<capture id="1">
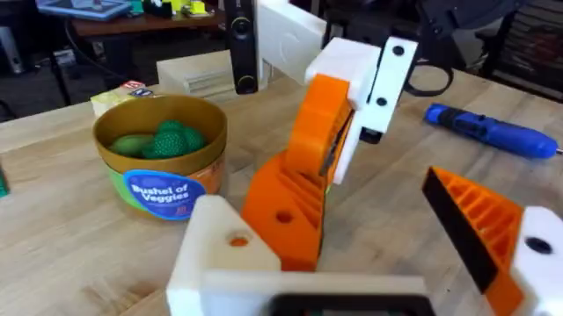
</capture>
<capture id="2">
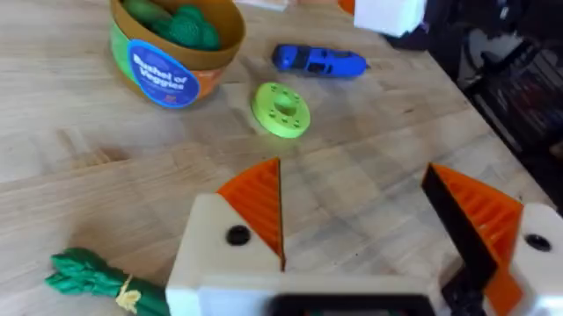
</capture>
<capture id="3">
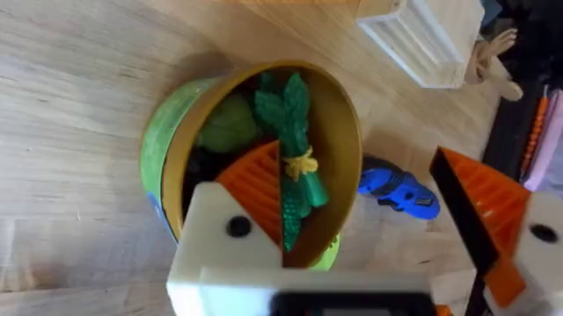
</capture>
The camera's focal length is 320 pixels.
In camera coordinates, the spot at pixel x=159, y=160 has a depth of 18 centimetres.
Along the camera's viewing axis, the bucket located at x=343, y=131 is 23 centimetres out.
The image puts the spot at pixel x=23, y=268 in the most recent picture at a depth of 19 centimetres.
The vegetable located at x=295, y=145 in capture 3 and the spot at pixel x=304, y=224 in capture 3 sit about 7 centimetres from each other.
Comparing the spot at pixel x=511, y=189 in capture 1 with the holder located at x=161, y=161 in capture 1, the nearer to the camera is the holder located at x=161, y=161 in capture 1.
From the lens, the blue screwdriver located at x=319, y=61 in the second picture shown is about 53 centimetres away.
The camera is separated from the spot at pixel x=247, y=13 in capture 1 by 29 centimetres.
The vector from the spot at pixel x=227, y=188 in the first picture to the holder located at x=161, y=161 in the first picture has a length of 14 centimetres.
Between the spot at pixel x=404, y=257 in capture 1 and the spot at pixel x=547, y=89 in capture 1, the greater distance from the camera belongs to the spot at pixel x=547, y=89 in capture 1.
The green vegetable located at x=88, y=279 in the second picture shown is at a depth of 23 centimetres.
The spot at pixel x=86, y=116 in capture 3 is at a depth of 20 centimetres.
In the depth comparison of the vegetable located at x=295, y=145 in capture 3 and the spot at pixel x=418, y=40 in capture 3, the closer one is the vegetable located at x=295, y=145 in capture 3.
